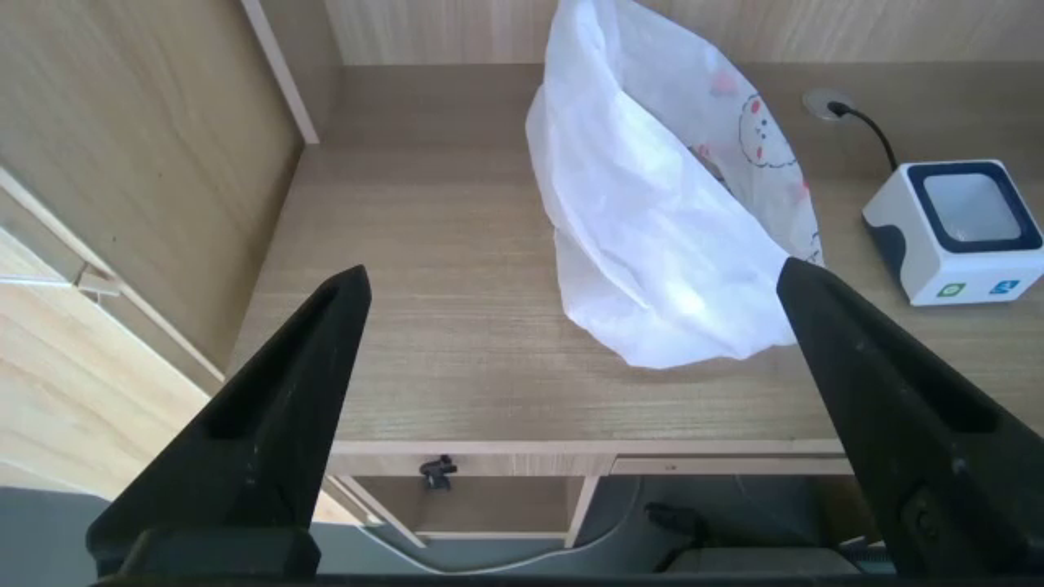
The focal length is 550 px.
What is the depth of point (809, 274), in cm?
11.5
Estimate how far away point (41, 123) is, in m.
0.303
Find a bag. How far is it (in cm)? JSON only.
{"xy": [669, 212], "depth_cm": 38.3}
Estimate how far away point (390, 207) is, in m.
0.516
